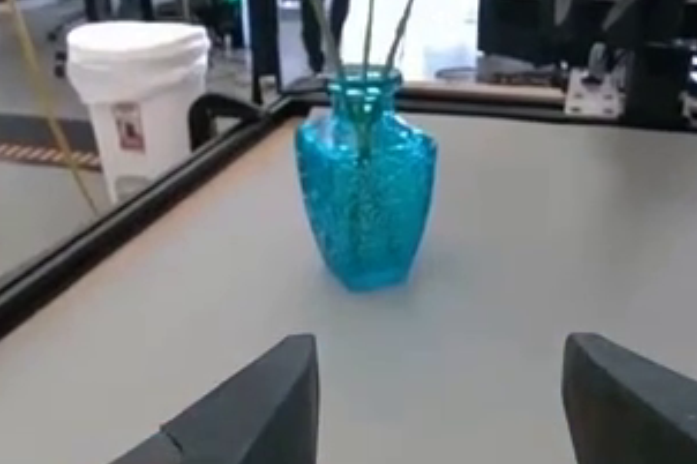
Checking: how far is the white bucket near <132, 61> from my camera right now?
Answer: about 2.35 m
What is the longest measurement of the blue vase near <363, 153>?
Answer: about 0.13 m
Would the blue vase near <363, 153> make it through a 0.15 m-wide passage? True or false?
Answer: true
